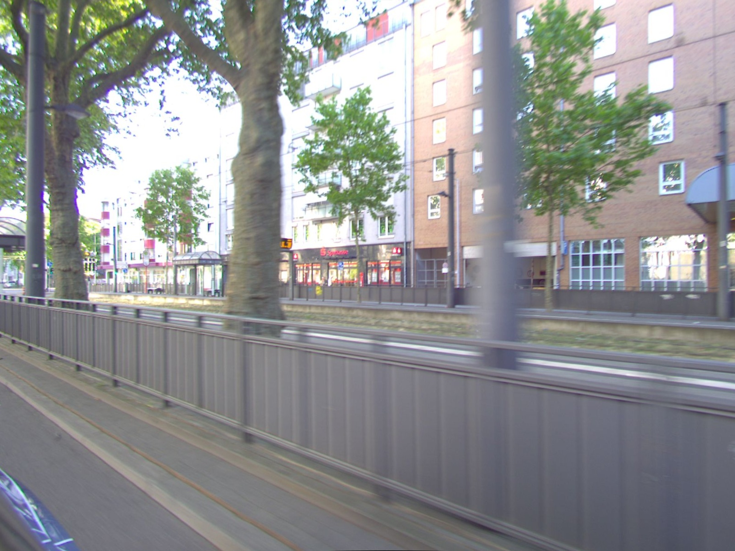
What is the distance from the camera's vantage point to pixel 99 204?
3111 inches

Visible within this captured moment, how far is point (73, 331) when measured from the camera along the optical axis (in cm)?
649

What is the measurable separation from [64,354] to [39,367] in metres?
0.72

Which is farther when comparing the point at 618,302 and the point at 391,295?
the point at 391,295

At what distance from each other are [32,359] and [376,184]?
16130 millimetres

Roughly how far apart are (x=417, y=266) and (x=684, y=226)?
17.9 m

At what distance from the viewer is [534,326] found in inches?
536

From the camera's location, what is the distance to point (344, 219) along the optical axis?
80.9ft

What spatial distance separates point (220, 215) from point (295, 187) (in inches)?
533

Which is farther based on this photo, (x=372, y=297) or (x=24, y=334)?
(x=372, y=297)

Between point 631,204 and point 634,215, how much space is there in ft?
2.08

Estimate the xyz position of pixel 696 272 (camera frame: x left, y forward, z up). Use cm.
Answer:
(-1748, 2348, 17)

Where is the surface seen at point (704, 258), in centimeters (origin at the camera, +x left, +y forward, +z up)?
(-1781, 2331, 89)

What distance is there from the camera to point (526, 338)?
38.3 ft

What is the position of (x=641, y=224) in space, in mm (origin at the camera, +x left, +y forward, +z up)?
(-15245, 24738, 2735)

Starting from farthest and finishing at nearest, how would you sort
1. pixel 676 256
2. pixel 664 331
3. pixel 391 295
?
pixel 676 256, pixel 391 295, pixel 664 331

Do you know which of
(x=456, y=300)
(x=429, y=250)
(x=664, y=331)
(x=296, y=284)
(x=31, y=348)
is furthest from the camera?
(x=296, y=284)

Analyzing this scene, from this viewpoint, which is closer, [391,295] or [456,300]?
[456,300]

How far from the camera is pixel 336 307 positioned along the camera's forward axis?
19.7m

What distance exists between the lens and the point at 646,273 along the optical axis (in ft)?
82.4

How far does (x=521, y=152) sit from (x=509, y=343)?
8.86 metres

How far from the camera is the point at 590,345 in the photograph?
400 inches

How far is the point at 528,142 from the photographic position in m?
2.23
